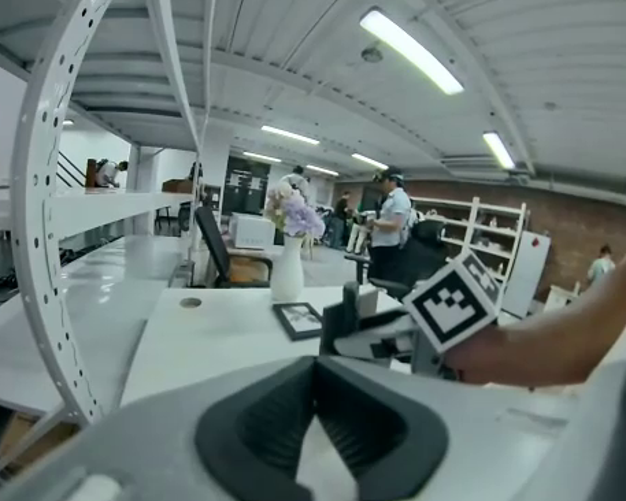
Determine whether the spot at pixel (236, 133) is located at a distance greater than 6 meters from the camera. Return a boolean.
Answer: False
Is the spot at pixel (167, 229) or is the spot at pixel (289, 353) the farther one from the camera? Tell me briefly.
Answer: I'd go with the spot at pixel (167, 229).
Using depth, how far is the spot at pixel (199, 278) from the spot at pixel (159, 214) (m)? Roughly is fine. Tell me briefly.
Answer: The distance is about 2.7 meters.
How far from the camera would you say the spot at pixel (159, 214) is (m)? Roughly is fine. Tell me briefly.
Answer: About 3.8 meters.
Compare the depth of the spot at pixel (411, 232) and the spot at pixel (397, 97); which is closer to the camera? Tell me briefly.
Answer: I'd say the spot at pixel (411, 232).
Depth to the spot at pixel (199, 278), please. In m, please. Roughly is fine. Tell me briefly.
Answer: Roughly 2.2 meters.
